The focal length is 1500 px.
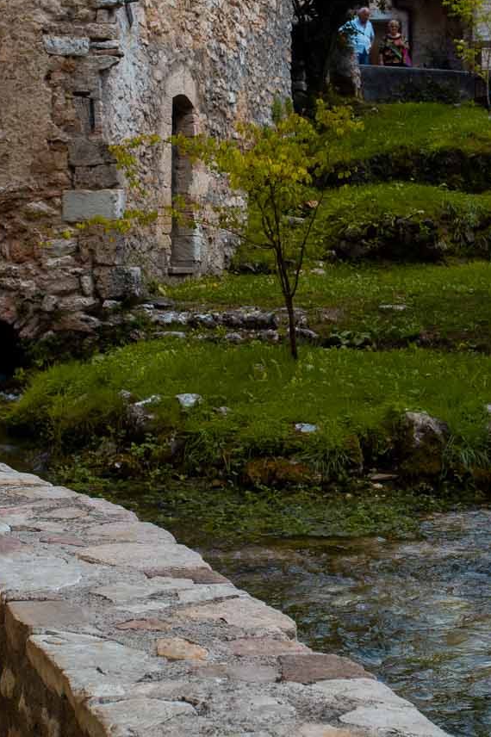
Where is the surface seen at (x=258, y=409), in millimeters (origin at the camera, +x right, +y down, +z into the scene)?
(96, 284, 10576)

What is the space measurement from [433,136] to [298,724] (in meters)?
17.1

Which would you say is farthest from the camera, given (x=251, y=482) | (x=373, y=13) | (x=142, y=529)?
(x=373, y=13)

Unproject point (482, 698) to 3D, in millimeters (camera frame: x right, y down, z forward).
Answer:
(907, 1258, 5773)

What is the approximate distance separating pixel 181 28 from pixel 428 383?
6.17 meters

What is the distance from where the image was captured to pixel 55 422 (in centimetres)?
1130

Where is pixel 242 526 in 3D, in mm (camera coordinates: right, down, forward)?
(-15, 912, 8775)

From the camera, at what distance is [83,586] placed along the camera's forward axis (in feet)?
11.9

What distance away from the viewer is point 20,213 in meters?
13.8

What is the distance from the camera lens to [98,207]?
44.3 ft

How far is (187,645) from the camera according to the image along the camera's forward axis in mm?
3203

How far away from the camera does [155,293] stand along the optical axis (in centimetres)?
1417

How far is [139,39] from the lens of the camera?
14.3 metres

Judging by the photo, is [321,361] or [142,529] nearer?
[142,529]

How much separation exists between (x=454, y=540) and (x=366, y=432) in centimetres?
173

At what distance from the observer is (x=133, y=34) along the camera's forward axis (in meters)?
14.1

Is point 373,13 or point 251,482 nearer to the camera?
point 251,482

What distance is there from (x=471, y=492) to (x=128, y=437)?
2470mm

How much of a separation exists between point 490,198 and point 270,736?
14745 mm

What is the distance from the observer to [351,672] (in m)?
2.99

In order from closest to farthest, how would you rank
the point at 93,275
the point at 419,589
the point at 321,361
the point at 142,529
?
the point at 142,529
the point at 419,589
the point at 321,361
the point at 93,275

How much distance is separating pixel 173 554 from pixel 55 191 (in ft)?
32.3

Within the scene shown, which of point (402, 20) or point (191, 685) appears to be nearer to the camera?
point (191, 685)
